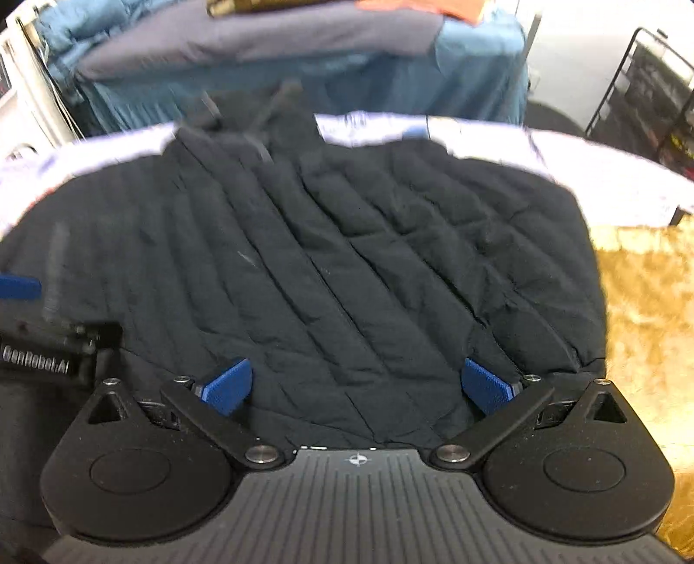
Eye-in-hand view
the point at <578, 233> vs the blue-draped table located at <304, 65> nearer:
point at <578, 233>
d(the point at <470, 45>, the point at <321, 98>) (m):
0.334
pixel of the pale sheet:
<607, 182>
